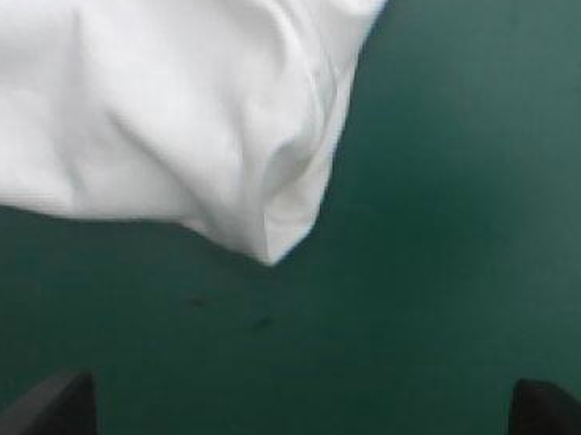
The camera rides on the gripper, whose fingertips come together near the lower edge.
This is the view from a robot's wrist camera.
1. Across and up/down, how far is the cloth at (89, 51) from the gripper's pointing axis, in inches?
It's 2.0 in left and 1.8 in up in the gripper's frame.
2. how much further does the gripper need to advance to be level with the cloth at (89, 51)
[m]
It's 0.085 m.
